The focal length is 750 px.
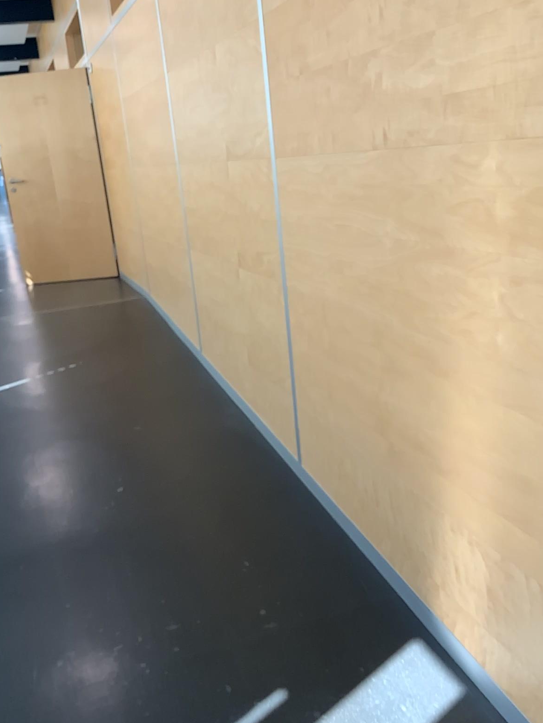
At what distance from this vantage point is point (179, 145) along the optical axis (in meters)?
4.20

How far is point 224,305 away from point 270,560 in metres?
1.60

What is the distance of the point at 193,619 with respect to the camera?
2.41 metres

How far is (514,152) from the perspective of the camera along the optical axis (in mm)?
1555

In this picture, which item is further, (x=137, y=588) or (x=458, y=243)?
(x=137, y=588)

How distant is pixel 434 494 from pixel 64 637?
1245 millimetres

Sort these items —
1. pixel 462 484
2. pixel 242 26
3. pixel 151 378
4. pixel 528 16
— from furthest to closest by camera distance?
pixel 151 378 → pixel 242 26 → pixel 462 484 → pixel 528 16

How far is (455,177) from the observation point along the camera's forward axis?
1.77 meters

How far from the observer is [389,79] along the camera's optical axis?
6.43 feet

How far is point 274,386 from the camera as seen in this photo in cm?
336

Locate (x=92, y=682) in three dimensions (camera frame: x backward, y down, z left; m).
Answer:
(-2.17, 0.94, 0.52)

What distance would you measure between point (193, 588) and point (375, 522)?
26.1 inches

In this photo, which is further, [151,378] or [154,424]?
[151,378]

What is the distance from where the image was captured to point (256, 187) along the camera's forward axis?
3.18 metres

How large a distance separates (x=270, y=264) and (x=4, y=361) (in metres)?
2.53

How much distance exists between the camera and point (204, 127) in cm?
368

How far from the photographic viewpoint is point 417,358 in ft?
6.91

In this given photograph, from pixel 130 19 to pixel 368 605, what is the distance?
163 inches

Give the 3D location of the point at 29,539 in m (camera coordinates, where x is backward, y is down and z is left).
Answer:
(-2.90, 0.70, 0.94)

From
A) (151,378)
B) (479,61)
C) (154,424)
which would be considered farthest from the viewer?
(151,378)

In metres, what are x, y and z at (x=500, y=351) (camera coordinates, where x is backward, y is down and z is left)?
(-1.73, -0.02, -0.53)

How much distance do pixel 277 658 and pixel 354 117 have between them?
1610 millimetres

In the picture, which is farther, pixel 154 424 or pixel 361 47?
pixel 154 424
